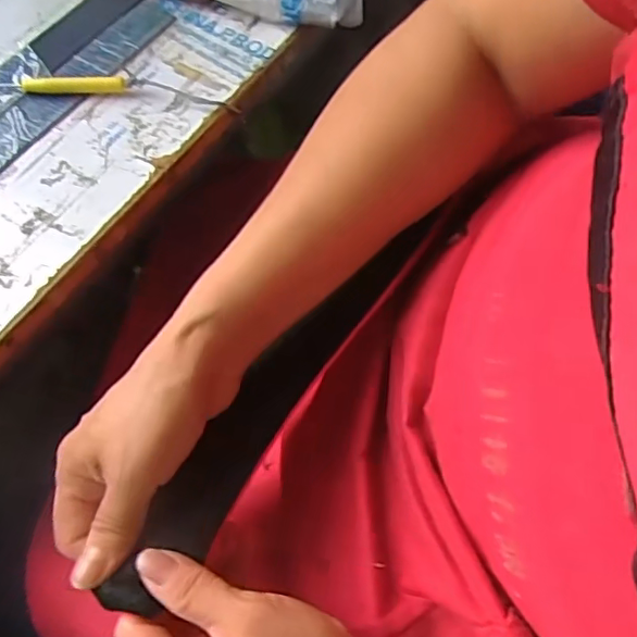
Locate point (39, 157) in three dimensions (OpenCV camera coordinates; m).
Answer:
(-0.194, -0.112, 0.423)

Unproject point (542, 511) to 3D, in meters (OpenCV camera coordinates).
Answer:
(0.091, 0.078, 0.247)

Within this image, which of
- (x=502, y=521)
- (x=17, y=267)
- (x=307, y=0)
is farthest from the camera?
(x=307, y=0)

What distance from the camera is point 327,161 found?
303 millimetres

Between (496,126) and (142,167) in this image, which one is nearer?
(496,126)

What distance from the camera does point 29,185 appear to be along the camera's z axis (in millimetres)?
412

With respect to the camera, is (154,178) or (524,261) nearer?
(524,261)

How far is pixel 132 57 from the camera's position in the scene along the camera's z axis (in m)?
0.467

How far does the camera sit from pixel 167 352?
283mm

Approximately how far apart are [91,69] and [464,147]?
304mm

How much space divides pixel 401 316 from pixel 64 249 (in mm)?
221

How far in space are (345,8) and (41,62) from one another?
23.6 cm

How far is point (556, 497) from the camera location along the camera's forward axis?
0.243 m

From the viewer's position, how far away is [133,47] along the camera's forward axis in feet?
1.555

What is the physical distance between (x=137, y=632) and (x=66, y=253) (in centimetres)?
23.3

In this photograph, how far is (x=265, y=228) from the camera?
0.991 feet

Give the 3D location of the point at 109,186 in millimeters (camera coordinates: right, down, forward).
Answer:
(-143, -90, 416)

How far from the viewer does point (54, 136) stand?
432 millimetres

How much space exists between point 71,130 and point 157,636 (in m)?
0.338

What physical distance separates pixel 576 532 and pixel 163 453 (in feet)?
0.590

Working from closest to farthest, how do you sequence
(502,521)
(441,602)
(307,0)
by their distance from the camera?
(502,521) < (441,602) < (307,0)

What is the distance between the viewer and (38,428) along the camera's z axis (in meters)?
0.837

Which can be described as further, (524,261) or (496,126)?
(496,126)
